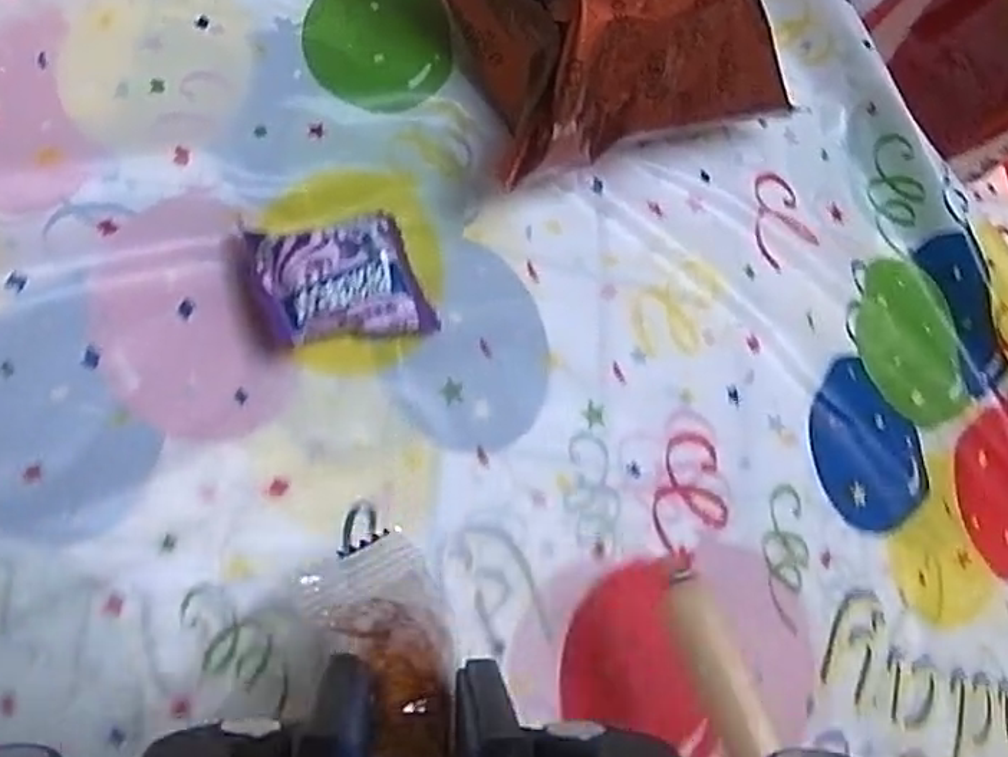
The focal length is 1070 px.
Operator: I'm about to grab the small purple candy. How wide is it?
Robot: 2.3 cm
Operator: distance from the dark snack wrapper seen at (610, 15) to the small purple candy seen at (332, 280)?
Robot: 8.2 cm
